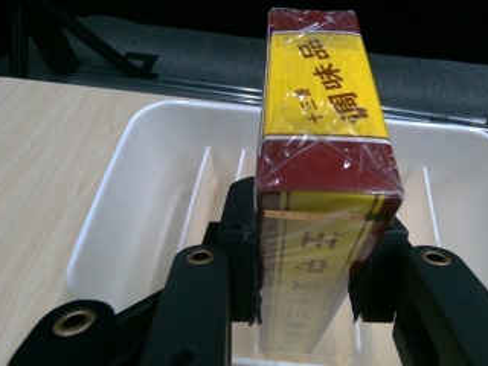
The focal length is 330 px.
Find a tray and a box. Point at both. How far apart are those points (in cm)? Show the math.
Tray: at (144, 199), depth ~ 22.2 cm
Box: at (324, 138), depth ~ 6.0 cm
Difference across the image ~ 9.5 cm
Depth difference = 22.2 - 6.0 = 16.2 cm
Straight-line distance = sqrt(difference across the image**2 + depth difference**2) = sqrt(9.5**2 + 16.2**2) = 18.8 cm
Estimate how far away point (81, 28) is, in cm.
118.9
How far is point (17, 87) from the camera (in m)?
0.353
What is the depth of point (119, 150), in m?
0.188
